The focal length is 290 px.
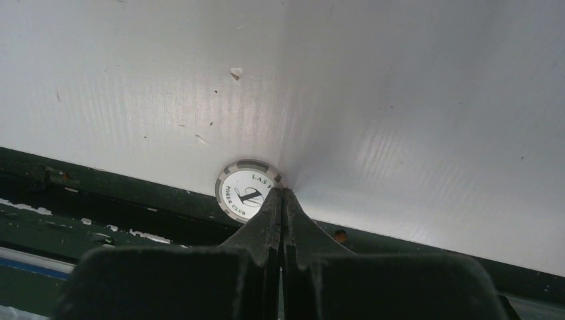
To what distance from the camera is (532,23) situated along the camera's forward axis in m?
0.104

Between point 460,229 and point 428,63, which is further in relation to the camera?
point 460,229

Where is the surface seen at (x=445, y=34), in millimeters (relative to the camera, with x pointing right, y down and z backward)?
(62, -49, -110)

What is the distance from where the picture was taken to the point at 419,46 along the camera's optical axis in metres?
0.113

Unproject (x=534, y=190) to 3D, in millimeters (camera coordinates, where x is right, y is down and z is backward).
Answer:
(118, 14, -135)

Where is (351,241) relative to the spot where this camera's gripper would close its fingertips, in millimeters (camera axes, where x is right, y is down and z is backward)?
(41, 31, -20)

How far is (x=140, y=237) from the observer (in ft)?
0.598

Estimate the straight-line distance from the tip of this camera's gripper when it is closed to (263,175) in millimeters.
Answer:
13

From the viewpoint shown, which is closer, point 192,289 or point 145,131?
point 192,289

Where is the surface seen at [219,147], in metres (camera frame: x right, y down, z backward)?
(-0.033, -0.006, -0.147)

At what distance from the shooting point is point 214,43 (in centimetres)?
12.3

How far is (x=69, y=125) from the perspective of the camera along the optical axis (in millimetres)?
153

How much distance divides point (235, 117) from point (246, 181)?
3.6cm

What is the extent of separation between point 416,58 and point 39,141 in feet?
0.652

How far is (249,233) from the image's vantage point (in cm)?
8.6

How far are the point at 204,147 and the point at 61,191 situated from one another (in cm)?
12.2

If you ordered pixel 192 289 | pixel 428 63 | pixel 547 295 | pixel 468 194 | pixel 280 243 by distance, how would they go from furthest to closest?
1. pixel 547 295
2. pixel 468 194
3. pixel 428 63
4. pixel 280 243
5. pixel 192 289

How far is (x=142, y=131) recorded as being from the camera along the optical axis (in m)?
0.149

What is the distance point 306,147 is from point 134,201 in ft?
0.421

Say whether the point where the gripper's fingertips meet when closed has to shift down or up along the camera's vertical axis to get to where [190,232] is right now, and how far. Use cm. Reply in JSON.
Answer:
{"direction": "down", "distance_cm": 3.0}

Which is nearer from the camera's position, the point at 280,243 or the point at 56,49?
the point at 280,243

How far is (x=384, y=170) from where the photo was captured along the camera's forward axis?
0.460ft

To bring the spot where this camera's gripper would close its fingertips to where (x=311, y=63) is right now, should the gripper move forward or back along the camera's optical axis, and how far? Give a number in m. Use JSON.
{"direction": "back", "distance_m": 0.028}

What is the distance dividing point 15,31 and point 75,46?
29 millimetres

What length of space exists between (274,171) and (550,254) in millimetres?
152

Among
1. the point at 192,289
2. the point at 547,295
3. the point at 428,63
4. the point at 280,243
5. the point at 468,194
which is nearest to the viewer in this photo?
the point at 192,289

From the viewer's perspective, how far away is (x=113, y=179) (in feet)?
0.615
